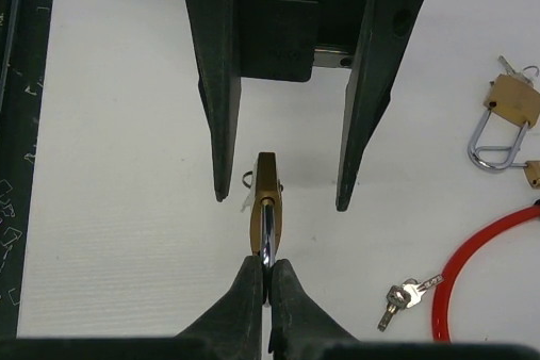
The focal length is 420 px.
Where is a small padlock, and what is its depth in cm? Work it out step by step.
Location: (514, 100)
Edge pixels: (491, 88), (539, 113)
Size in the image = √((539 - 491)² + (113 - 88)²) = 54 px
Physical size ≈ 5.7 cm
Distance = focal length · physical size / size in the image = 420 · 5.7 / 54 = 44.3 cm
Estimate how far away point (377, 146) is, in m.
0.42
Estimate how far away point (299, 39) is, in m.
0.20
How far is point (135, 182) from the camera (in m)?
0.37
